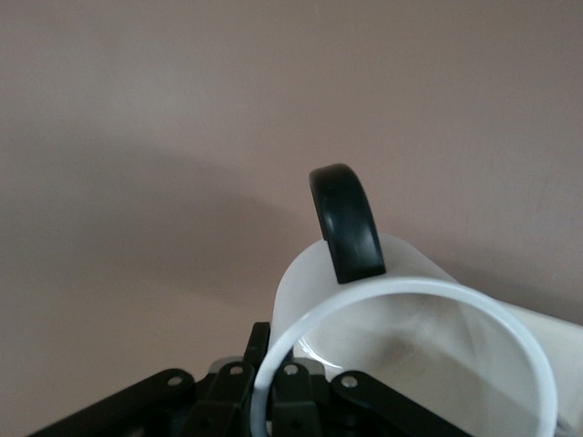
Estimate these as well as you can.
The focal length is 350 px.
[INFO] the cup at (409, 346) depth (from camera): 18.9 cm
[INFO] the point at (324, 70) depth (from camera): 33.5 cm
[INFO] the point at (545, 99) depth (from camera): 32.3 cm
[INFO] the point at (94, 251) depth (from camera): 37.5 cm
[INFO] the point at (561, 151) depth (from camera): 32.7 cm
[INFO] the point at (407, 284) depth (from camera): 10.7 cm
